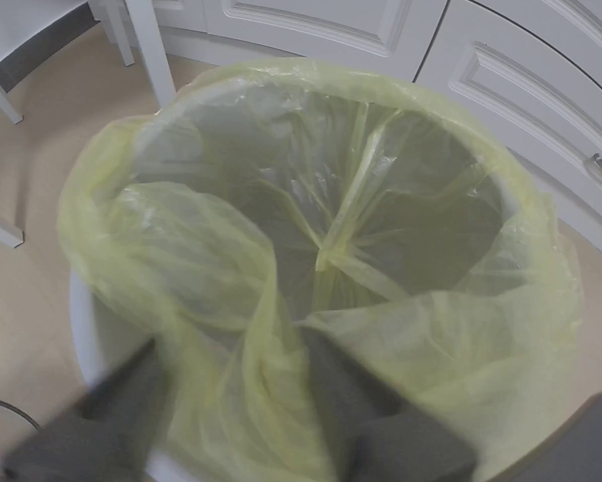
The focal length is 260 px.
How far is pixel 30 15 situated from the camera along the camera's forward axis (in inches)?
11.61

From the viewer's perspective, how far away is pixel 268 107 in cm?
14.4

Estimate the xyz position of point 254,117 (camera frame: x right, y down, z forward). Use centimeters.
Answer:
(-2.6, -7.4, 14.5)

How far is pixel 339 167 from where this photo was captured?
0.577 ft

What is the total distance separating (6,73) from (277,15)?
0.80m

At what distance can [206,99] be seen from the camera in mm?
126

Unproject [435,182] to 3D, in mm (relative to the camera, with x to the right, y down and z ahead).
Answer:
(87, -34, 160)

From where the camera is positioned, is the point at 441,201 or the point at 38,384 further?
the point at 38,384

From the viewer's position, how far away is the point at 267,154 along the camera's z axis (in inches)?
6.55

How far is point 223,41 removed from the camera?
41.0cm

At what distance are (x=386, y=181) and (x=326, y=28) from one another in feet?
1.10

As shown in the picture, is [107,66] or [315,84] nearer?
[315,84]

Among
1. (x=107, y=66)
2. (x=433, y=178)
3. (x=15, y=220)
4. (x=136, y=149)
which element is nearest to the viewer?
(x=136, y=149)

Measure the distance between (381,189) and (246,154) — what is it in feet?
0.31

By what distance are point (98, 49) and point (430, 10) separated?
2.692ft

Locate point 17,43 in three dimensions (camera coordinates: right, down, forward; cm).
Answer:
(-78.2, -54.9, 31.1)

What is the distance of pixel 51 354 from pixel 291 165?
390 mm

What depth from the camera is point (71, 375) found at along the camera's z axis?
24.0cm

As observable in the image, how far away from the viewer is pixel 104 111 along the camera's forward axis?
391mm

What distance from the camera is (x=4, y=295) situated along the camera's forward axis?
0.783 feet

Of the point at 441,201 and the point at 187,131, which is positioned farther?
the point at 441,201

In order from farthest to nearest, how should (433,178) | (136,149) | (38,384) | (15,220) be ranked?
(15,220) → (38,384) → (433,178) → (136,149)

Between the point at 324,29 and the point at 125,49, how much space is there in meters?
0.47
